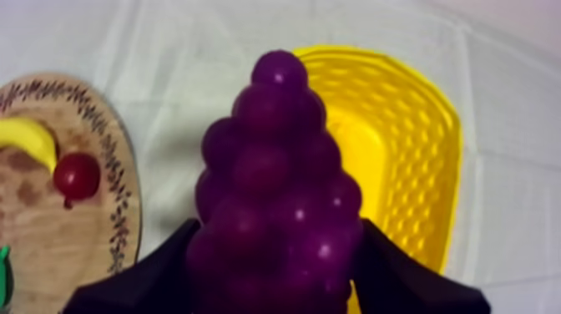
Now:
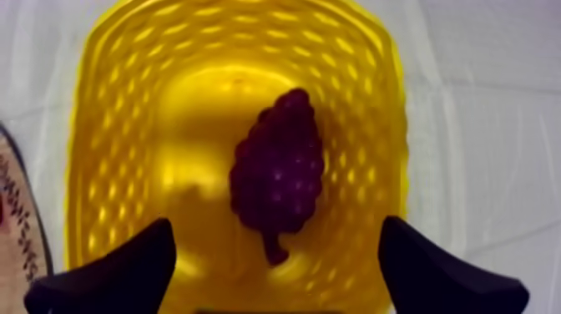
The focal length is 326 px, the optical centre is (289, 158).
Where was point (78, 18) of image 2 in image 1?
[201, 34]
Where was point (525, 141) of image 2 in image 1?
[531, 205]
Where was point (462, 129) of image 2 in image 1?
[486, 188]
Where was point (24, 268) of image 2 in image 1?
[110, 241]
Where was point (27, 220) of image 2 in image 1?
[126, 199]
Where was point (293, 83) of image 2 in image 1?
[373, 134]
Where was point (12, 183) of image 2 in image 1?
[117, 163]
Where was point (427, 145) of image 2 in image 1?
[459, 197]
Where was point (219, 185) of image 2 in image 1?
hidden
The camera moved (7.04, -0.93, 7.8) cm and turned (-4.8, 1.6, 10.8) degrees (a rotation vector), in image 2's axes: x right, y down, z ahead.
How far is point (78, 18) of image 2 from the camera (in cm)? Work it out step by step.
Same point in image 1: (201, 34)
Lens distortion: too large to triangulate
Estimated depth ~ 25.1 cm
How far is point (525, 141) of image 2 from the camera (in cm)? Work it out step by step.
Same point in image 1: (531, 205)
Lens distortion: too large to triangulate
Estimated depth ~ 29.4 cm
